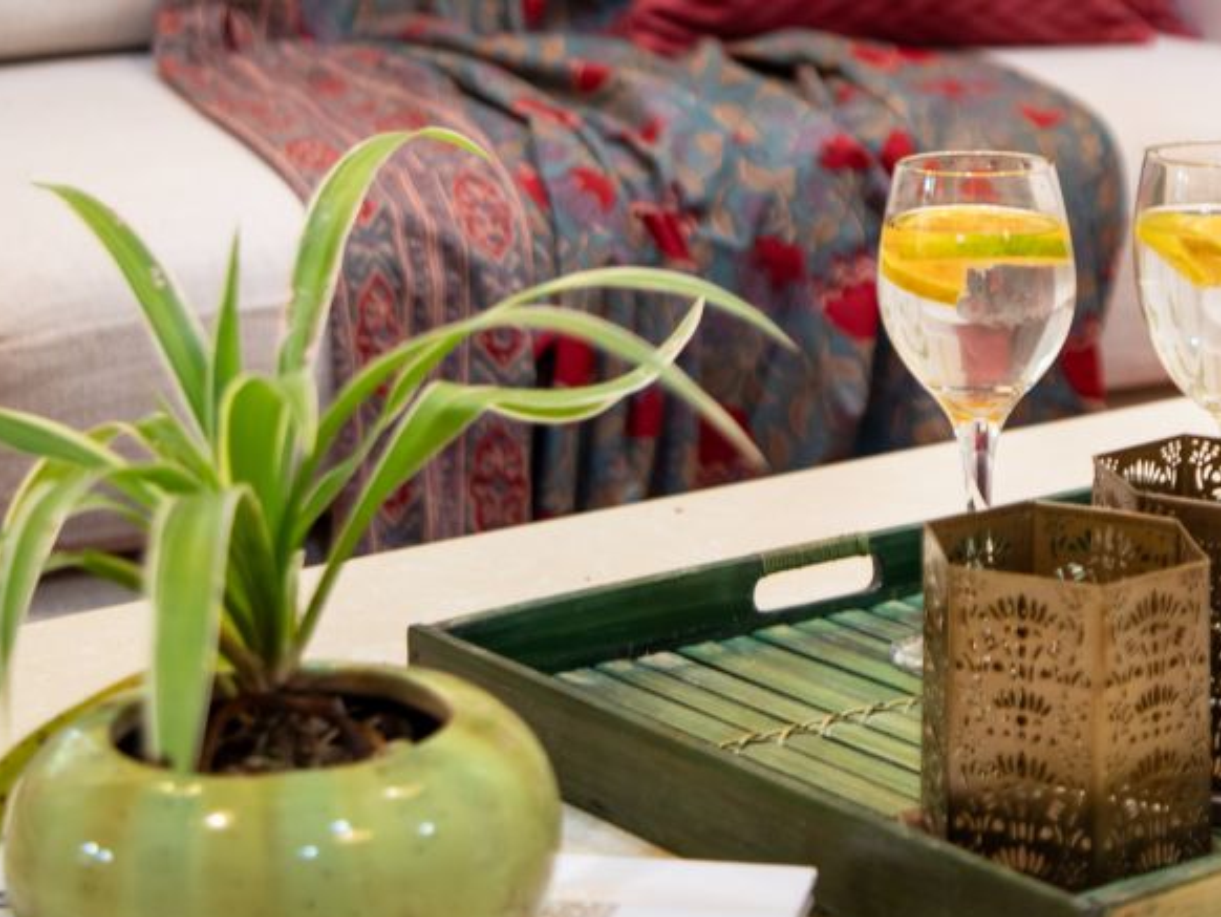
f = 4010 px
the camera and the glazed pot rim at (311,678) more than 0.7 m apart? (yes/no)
Yes.
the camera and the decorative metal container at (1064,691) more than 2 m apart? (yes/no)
No.
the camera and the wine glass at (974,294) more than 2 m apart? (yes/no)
No.
